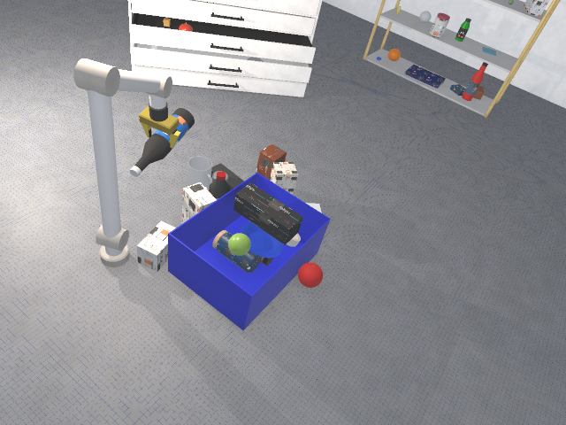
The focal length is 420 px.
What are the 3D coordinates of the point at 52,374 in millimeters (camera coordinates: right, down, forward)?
(-553, 387, 1016)

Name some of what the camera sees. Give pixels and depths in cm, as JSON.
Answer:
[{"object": "bottle", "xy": [162, 142], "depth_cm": 135.1}, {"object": "mug", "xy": [199, 175], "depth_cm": 149.2}, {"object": "box", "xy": [155, 247], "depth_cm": 124.4}, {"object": "plate", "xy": [262, 242], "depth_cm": 135.2}]

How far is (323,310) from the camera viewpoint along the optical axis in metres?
1.30

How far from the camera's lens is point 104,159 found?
1.01 metres

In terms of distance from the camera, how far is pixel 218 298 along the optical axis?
3.893 ft

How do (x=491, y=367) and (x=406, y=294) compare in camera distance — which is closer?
(x=491, y=367)

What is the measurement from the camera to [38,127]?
1646 millimetres

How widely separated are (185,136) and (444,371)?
1.30 metres

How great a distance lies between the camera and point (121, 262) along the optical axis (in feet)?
4.12

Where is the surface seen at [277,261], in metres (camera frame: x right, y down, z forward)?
(-0.019, 0.161, 1.394)

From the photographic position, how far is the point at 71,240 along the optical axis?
1.30 metres

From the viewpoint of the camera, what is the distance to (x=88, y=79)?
2.865ft

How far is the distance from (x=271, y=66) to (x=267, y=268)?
3.607 feet

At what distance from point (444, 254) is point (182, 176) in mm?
1023

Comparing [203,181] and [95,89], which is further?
[203,181]

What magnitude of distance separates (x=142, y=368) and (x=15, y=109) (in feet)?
4.10

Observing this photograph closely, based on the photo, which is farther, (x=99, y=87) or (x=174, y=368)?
(x=174, y=368)

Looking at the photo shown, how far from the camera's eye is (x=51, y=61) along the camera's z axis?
199.8 centimetres
